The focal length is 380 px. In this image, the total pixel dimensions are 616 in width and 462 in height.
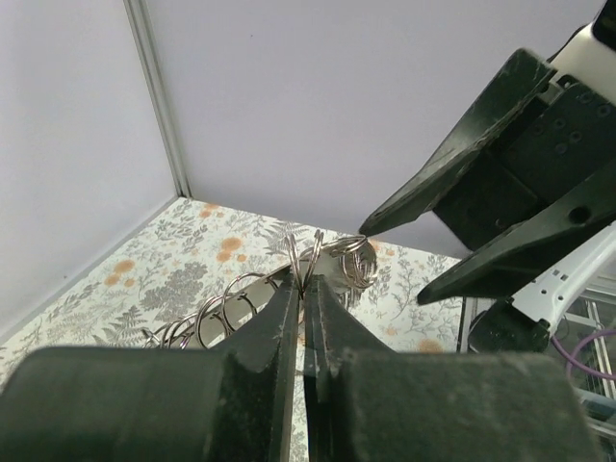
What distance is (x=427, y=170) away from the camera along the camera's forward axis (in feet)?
0.607

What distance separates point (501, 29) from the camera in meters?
0.549

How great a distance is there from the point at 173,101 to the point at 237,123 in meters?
0.167

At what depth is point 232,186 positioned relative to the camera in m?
0.940

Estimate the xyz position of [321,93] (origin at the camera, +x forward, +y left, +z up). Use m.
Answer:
(0.713, -0.022, 0.271)

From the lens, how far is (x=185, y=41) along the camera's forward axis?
0.759 m

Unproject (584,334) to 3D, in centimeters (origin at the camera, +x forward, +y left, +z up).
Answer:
(61.0, -45.2, -16.2)

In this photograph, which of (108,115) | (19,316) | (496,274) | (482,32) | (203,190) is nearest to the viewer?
(496,274)

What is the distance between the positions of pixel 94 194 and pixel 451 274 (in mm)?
790

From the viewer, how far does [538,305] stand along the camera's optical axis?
0.442m

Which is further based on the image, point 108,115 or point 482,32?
point 108,115

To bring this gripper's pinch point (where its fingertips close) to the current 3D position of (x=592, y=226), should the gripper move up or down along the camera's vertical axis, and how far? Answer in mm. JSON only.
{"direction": "up", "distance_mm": 23}

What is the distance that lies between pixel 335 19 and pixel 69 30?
18.11 inches

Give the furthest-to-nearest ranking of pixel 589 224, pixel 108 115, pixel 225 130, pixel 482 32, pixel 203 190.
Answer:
pixel 203 190 > pixel 225 130 > pixel 108 115 > pixel 482 32 > pixel 589 224

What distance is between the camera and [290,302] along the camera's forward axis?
0.108m

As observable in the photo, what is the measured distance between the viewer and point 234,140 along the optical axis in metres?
0.855

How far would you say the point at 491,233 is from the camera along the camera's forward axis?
212 mm

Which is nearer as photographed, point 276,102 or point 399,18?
point 399,18

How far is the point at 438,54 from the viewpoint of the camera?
1.968 ft

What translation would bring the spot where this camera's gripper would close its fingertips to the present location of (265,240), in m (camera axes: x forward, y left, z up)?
(0.667, 0.094, 0.010)

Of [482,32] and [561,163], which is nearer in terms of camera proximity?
[561,163]

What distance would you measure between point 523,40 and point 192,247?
69.7 cm

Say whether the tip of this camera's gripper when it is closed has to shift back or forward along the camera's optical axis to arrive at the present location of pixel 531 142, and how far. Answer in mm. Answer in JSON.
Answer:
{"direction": "forward", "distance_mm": 42}

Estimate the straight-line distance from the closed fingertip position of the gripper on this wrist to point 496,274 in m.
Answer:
0.100

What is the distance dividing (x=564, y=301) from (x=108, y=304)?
71.6 cm

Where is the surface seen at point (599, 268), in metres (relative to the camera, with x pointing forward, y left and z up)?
(0.446, -0.348, -0.039)
